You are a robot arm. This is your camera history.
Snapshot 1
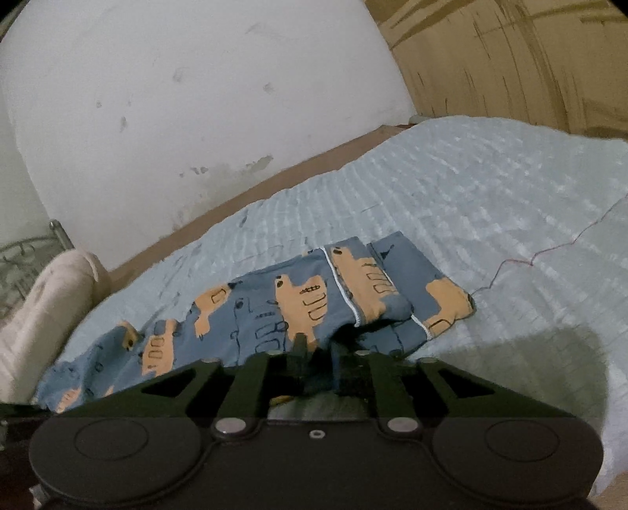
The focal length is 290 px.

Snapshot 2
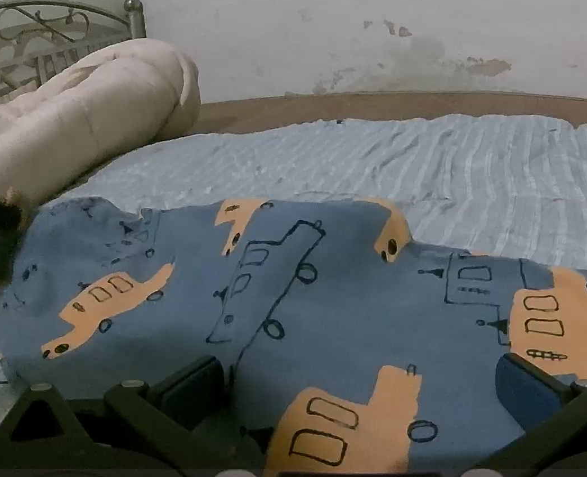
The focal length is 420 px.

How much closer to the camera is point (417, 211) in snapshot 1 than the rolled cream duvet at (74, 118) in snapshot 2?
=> 34.1 cm
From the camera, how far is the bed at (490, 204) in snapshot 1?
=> around 21.8 cm
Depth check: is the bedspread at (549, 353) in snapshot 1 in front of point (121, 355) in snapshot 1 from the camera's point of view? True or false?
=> true
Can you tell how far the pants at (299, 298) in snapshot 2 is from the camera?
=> around 19.6 cm
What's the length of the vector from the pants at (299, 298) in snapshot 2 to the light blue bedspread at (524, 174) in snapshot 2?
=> around 24.2 cm
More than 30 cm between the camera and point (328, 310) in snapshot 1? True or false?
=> false
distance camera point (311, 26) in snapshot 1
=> around 102.5 cm
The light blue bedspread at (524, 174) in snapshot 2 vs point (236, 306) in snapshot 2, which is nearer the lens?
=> point (236, 306) in snapshot 2
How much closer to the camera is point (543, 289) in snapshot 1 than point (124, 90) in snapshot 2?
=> 63.0 cm
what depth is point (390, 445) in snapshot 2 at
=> around 11.6 cm
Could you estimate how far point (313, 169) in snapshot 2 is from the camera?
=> around 43.7 cm
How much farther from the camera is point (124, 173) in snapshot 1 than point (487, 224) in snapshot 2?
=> 107.7 cm
